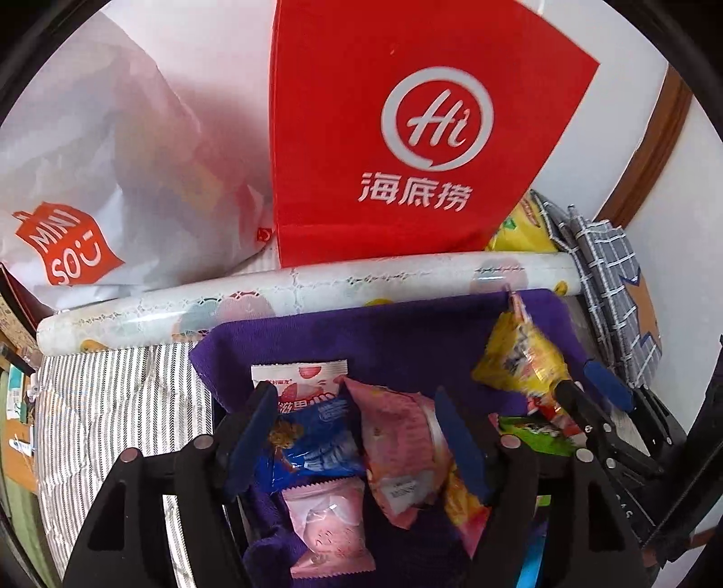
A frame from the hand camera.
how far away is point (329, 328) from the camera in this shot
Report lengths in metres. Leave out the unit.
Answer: 0.195
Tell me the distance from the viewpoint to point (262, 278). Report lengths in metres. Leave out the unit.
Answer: 0.189
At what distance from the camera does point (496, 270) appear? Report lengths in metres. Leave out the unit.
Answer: 0.237
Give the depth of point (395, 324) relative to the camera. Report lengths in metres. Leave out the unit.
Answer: 0.212
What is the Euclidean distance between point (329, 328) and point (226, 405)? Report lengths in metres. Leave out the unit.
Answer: 0.088
